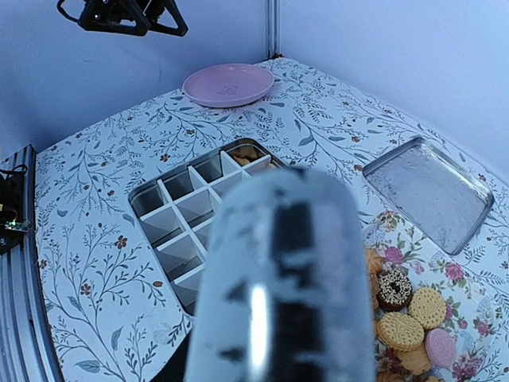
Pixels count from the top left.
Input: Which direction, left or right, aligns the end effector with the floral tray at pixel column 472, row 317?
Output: right
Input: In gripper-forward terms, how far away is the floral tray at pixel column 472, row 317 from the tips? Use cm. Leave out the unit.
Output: 6.9
